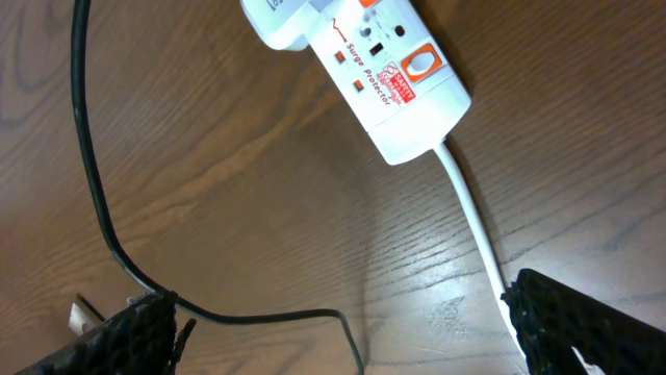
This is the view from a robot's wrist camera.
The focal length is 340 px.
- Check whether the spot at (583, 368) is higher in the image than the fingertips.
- No.
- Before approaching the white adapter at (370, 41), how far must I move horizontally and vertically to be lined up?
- Roughly 25 mm right and 66 mm up.
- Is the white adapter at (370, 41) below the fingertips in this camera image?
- No.
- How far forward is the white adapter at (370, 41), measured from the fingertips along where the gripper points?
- Estimated 159 mm.
